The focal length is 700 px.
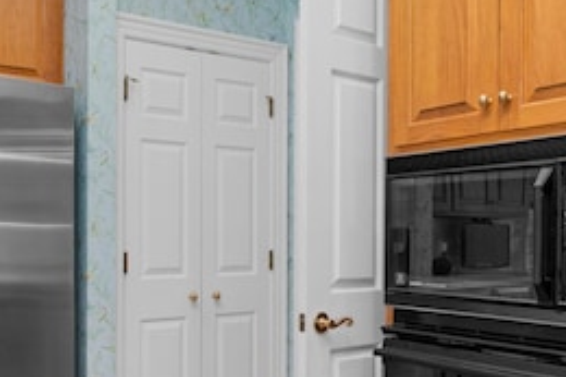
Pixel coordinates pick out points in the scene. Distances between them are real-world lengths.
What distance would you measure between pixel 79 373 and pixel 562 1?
2027 millimetres

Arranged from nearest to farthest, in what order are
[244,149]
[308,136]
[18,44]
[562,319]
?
[562,319], [308,136], [18,44], [244,149]

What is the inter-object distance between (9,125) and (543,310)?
1797mm

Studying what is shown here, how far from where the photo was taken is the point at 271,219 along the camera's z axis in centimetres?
348

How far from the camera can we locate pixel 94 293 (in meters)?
2.67

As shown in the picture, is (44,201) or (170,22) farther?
(170,22)

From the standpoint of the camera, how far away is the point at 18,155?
2.44 meters

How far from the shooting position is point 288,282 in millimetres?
3474

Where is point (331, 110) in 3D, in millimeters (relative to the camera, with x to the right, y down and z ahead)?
(136, -239, 2263)

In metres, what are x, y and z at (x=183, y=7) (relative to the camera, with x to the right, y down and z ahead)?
(-0.48, -0.84, 3.31)

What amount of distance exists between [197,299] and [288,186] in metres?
0.74

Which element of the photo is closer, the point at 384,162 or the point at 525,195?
the point at 525,195

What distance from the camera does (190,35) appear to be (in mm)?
3245

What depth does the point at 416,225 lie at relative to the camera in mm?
2123

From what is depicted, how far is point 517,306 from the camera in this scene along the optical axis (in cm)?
188

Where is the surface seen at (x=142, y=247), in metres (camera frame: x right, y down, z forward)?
(-0.63, 0.26, 3.04)

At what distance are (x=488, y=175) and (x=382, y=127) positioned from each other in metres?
0.53

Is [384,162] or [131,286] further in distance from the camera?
[131,286]

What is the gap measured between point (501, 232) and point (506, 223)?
25 mm

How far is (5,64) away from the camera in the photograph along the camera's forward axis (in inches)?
108

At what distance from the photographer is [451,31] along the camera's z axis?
2.13 meters

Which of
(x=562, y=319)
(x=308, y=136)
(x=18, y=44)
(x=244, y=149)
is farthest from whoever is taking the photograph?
(x=244, y=149)

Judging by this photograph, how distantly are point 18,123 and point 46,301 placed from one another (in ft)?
2.20
